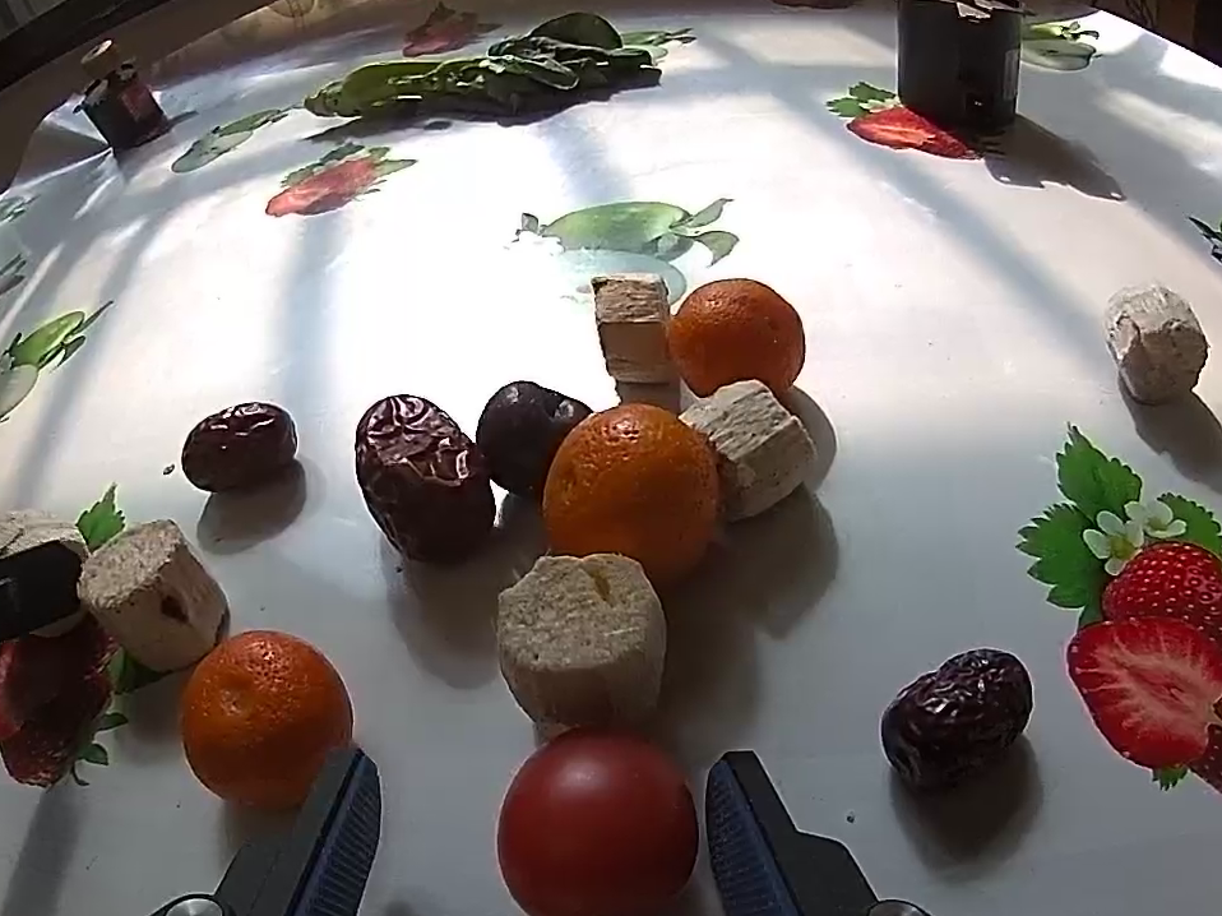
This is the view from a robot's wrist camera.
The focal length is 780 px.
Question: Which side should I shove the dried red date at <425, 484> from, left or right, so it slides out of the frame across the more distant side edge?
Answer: Left.

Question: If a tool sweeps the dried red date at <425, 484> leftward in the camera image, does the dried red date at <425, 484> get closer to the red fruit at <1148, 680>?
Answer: No.

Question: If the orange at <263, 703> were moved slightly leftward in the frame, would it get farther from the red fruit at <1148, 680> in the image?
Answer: Yes.

